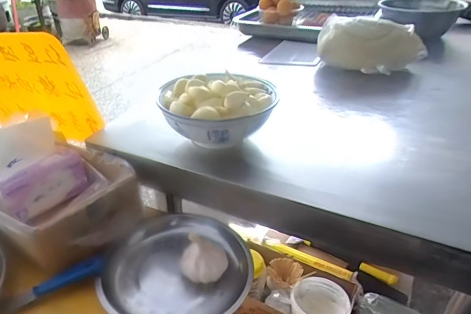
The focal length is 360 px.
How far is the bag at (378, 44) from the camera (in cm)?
66.0
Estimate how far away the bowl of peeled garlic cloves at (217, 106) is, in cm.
48.0
